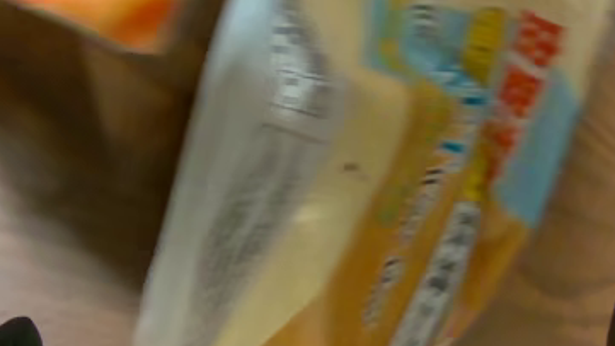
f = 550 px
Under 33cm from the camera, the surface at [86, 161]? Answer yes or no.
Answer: yes
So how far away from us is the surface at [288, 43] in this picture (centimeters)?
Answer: approximately 11.8cm
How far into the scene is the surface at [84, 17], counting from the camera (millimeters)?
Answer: approximately 97mm
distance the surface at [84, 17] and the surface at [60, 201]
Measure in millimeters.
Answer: approximately 56mm
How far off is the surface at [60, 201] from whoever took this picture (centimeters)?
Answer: approximately 13.6cm
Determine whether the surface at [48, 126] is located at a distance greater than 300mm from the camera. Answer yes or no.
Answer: no
